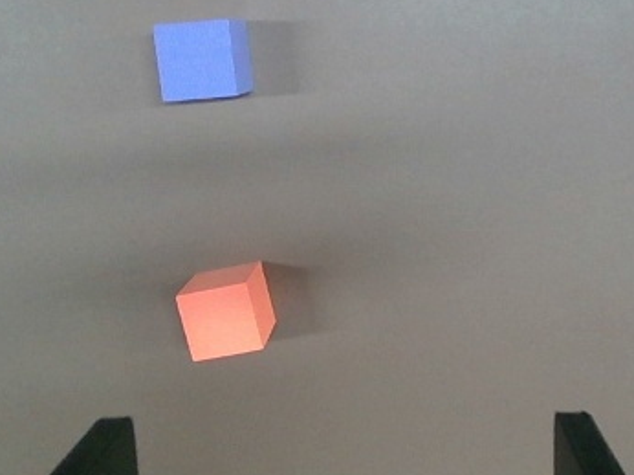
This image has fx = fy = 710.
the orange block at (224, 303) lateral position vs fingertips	124 mm to the left
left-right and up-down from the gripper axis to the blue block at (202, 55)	131 mm to the left; 101 mm up
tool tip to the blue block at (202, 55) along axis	393 mm
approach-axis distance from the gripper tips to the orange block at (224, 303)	413 mm
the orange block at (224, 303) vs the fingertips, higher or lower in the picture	higher
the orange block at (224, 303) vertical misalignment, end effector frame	100 mm down
